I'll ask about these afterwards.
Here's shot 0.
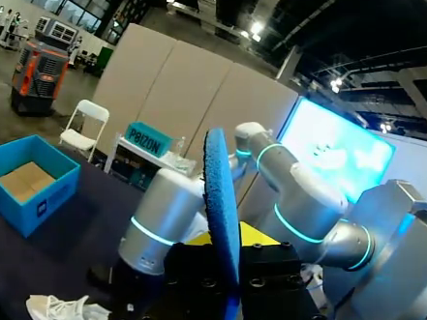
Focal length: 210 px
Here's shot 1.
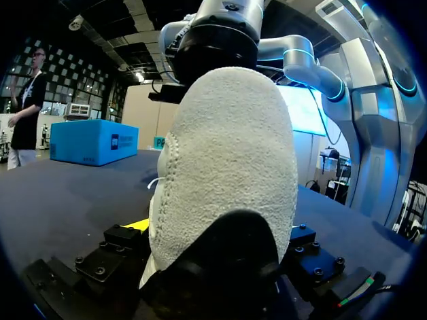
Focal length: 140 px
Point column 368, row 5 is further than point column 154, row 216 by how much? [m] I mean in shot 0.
1.84 m

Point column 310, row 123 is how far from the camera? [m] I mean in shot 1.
1.52 m

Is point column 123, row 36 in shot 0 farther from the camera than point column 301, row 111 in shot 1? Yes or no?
yes

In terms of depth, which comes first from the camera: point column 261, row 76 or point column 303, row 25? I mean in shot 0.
point column 261, row 76

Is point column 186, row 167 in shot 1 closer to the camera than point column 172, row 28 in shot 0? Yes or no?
yes

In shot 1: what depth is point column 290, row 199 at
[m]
0.06 m

